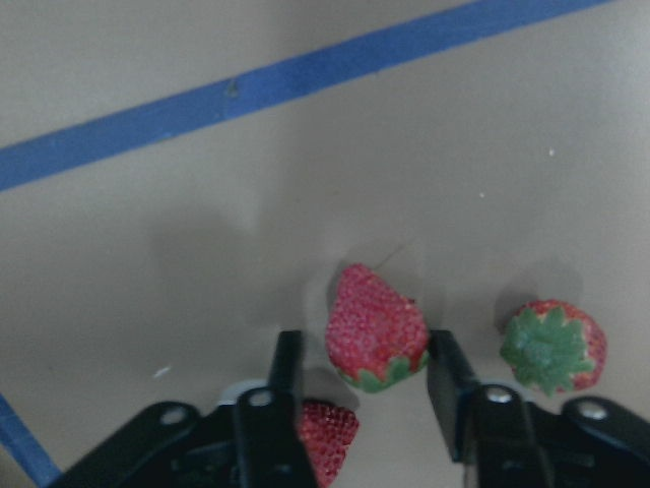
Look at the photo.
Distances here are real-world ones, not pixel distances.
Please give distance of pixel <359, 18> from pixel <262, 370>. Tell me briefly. Around 110 mm.
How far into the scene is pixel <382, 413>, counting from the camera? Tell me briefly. It's 177 mm away.
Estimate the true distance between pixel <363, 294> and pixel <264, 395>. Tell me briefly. Straight line: 41 mm.
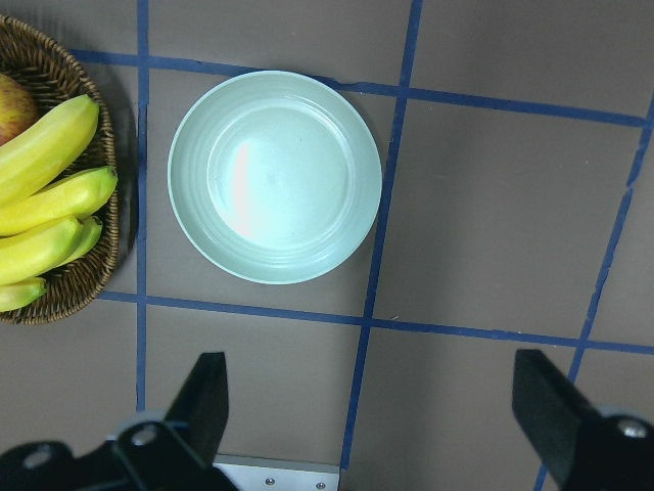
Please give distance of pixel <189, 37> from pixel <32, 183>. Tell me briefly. Around 182 mm.
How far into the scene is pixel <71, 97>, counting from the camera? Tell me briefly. It's 424 mm away.
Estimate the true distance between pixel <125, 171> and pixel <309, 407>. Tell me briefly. Straight line: 319 mm.
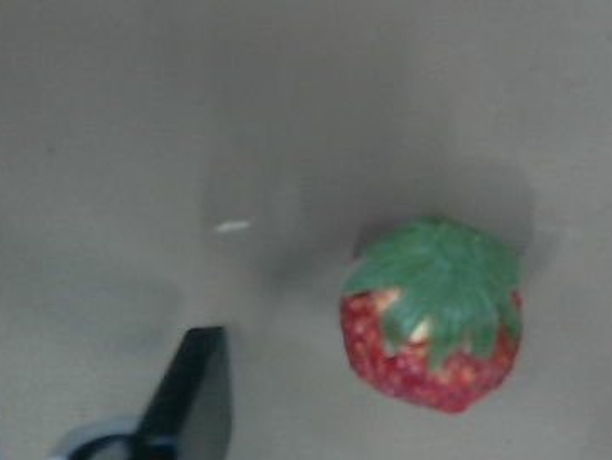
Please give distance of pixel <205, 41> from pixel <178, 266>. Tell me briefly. Around 44 mm.
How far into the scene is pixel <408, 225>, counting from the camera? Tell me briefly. It's 139 mm away.
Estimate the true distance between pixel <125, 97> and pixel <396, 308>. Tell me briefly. Straight line: 56 mm.
